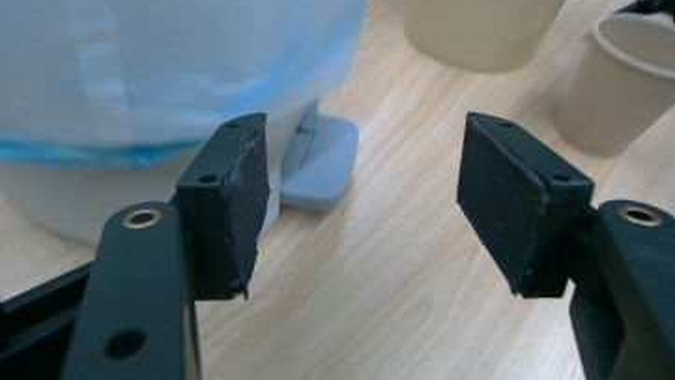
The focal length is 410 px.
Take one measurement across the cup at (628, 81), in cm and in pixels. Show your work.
True size: about 7.0 cm
Edges: (593, 38), (659, 117)
Size in pixels = sqrt((659 - 593)^2 + (117 - 38)^2) = 103 px
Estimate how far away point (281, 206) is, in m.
0.257
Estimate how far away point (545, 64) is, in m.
0.390
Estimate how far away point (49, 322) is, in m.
0.067
